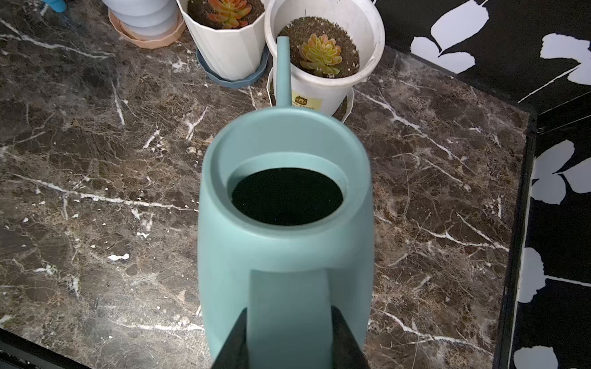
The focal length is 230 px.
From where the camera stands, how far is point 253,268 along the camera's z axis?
0.078 meters

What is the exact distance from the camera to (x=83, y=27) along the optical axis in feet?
1.349

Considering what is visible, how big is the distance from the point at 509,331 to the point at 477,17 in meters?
0.562

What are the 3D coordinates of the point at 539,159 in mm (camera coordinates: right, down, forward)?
(565, -54, 549)

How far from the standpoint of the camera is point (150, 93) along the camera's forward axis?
1.326 feet

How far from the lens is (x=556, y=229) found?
46.6cm

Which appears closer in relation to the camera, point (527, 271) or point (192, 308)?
point (192, 308)

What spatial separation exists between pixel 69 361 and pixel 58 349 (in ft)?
0.073

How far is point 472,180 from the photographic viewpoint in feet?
1.527

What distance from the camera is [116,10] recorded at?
349 mm

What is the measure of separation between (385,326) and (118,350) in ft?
1.350

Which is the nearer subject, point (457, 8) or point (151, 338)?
point (151, 338)

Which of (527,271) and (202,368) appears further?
(527,271)

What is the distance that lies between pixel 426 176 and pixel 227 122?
39.2cm

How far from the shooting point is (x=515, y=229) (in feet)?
1.559

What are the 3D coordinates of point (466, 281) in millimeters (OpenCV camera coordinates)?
(306, 164, 420)

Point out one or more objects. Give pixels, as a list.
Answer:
- teal watering can (282, 243)

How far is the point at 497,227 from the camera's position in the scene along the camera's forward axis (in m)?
0.452
